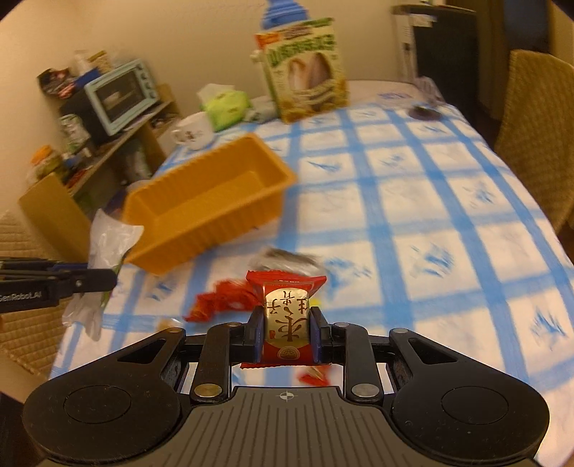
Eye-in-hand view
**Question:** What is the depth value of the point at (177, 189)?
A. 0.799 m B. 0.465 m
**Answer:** B.

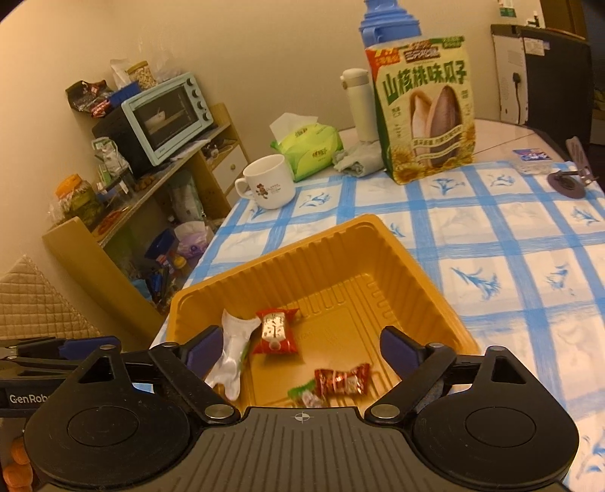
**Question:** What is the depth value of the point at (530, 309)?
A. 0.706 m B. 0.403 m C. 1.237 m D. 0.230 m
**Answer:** D.

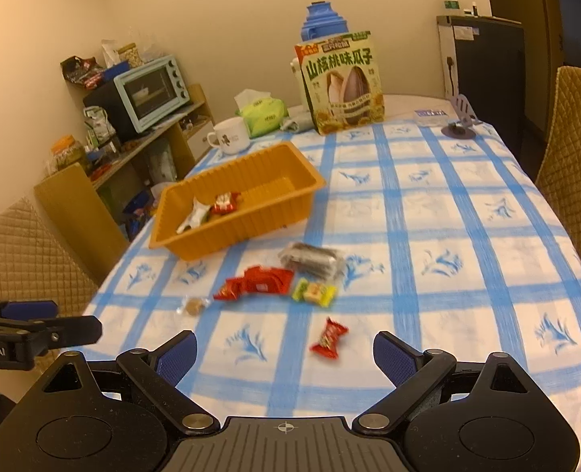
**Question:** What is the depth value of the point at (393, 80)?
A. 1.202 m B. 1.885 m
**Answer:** A.

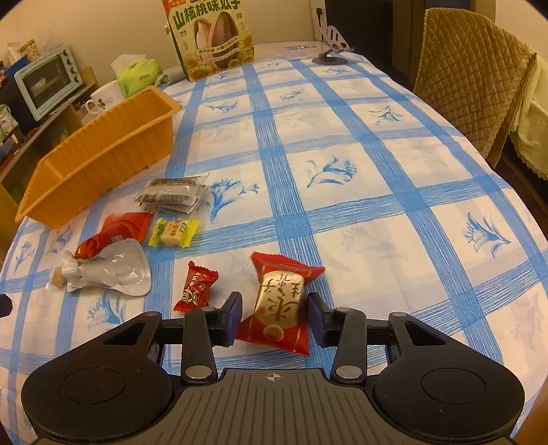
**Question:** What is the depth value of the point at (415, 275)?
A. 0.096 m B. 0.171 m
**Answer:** B.

